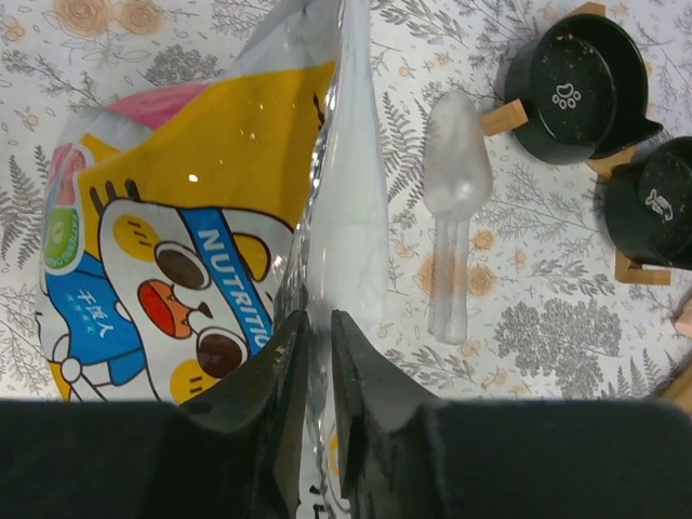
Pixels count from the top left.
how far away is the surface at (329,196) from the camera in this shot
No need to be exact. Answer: 143 mm
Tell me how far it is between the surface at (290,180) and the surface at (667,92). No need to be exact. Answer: 539 mm
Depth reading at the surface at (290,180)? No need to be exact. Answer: 156 mm
